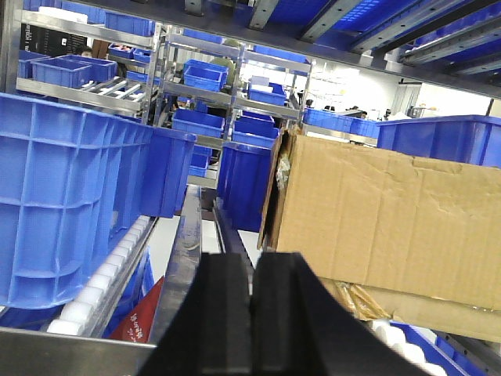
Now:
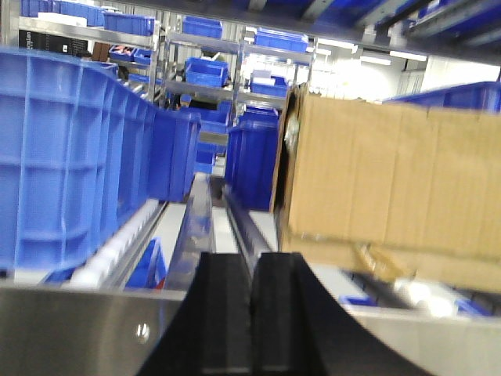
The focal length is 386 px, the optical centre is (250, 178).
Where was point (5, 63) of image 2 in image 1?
[11, 106]
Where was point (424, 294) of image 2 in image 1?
[400, 338]
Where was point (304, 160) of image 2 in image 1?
[293, 199]
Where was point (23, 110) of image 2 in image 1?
[26, 153]
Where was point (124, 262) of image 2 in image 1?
[113, 290]
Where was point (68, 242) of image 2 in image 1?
[61, 279]
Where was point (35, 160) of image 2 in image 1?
[35, 202]
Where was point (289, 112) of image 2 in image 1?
[281, 150]
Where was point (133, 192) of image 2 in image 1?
[126, 214]
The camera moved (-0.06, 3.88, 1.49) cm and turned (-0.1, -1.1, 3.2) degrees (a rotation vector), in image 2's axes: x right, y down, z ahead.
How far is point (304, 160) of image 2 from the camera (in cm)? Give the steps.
Same point in image 1: (293, 199)
Lens distortion: small
Without the rotation = (293, 199) rotated by (0.1, 1.1, -3.2) degrees = (302, 196)
Shift in y = 196 - 160 = 36 px
Pixels from centre = 196 - 178 = 18 px
Depth = (focal length · move down - pixels from centre · move ahead) / shift = (386 · 3.88 - 18 · 1.49) / 36 = (1497.68 - 26.82) / 36 = 1470.86 / 36 = 40.9 cm
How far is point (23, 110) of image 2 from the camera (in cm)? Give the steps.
Same point in image 1: (26, 153)
Lens distortion: small
Without the rotation = (26, 153) rotated by (0.1, 1.1, -3.2) degrees = (35, 165)
Shift in y = 165 - 110 = 55 px
Pixels from centre = 165 - 178 = -13 px
Depth = (focal length · move down - pixels from centre · move ahead) / shift = (386 · 3.88 - (-13) · 1.49) / 55 = (1497.68 - (-19.37)) / 55 = 1517.05 / 55 = 27.6 cm
